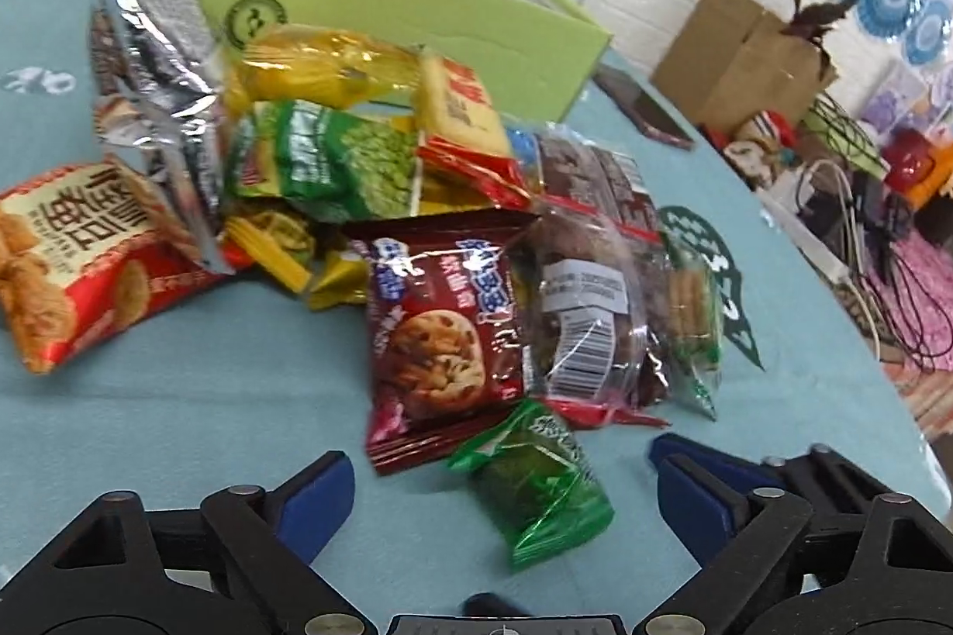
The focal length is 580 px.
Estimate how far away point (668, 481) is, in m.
0.130
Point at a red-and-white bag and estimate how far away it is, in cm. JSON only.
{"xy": [58, 250], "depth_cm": 13.7}
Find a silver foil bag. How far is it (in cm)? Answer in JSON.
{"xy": [151, 64], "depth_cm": 12.2}
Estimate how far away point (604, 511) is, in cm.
18.9
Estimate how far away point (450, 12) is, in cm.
28.7
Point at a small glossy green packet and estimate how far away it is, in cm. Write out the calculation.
Position in the image: (539, 498)
Opposite edges: (490, 512), (583, 453)
Size in pixels = sqrt((583 - 490)^2 + (512 - 453)^2) = 110 px
Physical size ≈ 3.4 cm
Depth = focal length * physical size / size in pixels = 580 * 3.4 / 110 = 17.9 cm
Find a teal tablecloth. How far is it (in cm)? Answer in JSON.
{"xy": [112, 398], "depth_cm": 14.7}
